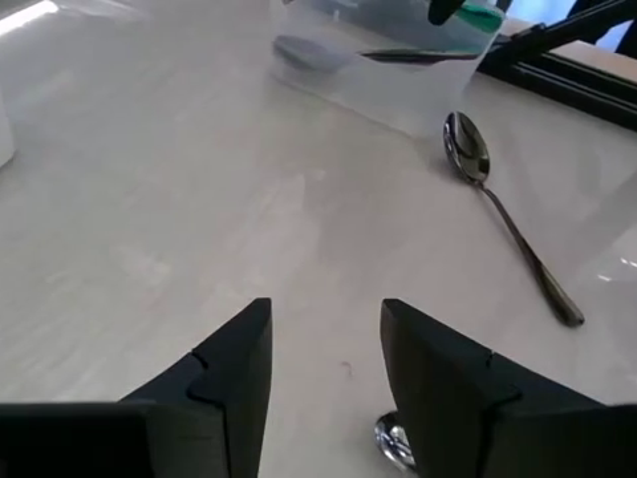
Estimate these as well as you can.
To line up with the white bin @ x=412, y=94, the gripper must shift right.
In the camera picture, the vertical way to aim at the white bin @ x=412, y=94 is up.
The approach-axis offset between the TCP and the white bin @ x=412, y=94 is 31.5cm.
